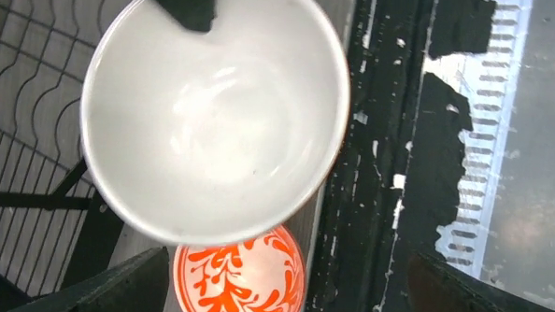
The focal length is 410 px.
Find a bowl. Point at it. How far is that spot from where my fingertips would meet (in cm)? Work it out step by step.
Where the fingertips would meet: pixel (286, 259), depth ≈ 14.9 cm
Bowl: pixel (215, 107), depth ≈ 20.8 cm
Ahead = object depth − fingertip depth = 20.8 − 14.9 = 5.9 cm
Right of the fingertips ≈ -3.8 cm
Down from the fingertips ≈ -7.1 cm
Total distance = √(ahead² + right² + down²) = √(5.9² + (-3.8)² + (-7.1)²) = 10.0 cm
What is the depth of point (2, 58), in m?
0.45
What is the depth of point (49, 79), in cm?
43.9
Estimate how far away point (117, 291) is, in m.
0.10
